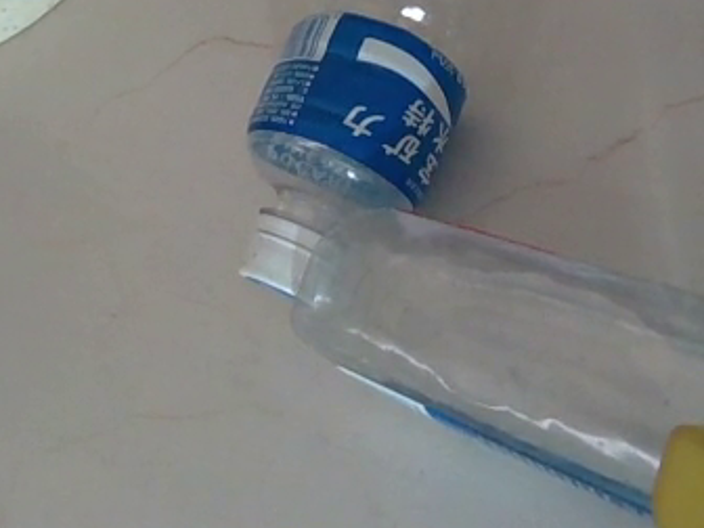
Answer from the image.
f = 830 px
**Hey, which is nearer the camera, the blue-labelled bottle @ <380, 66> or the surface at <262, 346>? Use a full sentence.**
Between the blue-labelled bottle @ <380, 66> and the surface at <262, 346>, the one more in the foreground is the blue-labelled bottle @ <380, 66>.

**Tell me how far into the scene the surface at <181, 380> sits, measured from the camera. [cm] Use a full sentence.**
Along the camera's viewing axis, the surface at <181, 380> is 31.3cm out.

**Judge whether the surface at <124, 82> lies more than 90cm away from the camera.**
no

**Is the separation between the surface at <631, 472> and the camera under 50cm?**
yes

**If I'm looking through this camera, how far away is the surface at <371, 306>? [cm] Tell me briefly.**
The surface at <371, 306> is at a depth of 23.9cm.

